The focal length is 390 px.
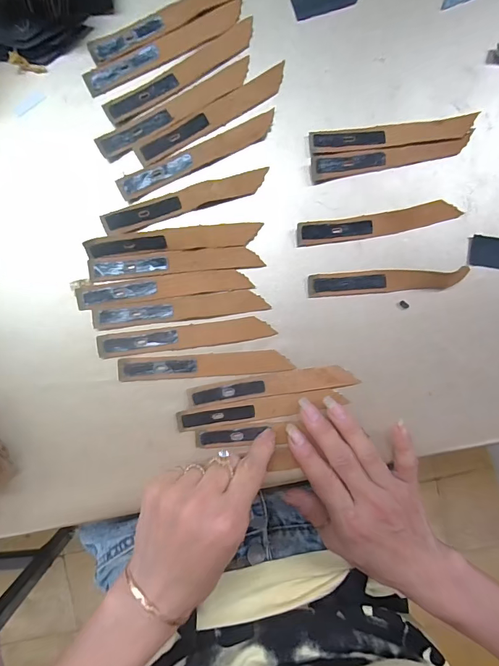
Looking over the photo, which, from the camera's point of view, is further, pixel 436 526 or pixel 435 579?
pixel 436 526

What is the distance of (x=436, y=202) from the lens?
29.2 cm

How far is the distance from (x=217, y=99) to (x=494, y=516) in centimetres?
113.6

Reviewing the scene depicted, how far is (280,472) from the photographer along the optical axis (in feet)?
0.96

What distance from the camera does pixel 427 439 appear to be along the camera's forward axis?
0.30m

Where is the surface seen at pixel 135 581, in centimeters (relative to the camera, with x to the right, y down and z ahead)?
(-7.1, 15.4, 24.2)

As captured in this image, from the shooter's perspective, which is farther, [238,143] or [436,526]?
[436,526]

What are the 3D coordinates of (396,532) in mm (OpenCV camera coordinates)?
(106, 143, 281)

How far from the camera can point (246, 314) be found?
290 millimetres

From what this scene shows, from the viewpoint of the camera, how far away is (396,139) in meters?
0.29

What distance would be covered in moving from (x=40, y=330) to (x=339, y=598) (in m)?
0.31

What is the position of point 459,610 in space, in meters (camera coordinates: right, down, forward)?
(0.150, 0.198, 0.279)

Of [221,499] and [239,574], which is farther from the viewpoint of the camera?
[239,574]

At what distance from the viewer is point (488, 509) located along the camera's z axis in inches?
38.91

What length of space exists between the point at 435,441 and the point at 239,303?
18.2cm

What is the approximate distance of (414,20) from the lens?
294 millimetres

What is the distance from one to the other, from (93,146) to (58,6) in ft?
0.28

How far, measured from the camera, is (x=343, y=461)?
28.1cm

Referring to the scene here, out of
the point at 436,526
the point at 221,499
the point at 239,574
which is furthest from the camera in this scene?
the point at 436,526

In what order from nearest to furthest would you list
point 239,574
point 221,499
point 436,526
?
point 221,499
point 239,574
point 436,526

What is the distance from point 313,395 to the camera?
0.29 metres

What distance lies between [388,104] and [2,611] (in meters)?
0.94

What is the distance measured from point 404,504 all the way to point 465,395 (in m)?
0.10
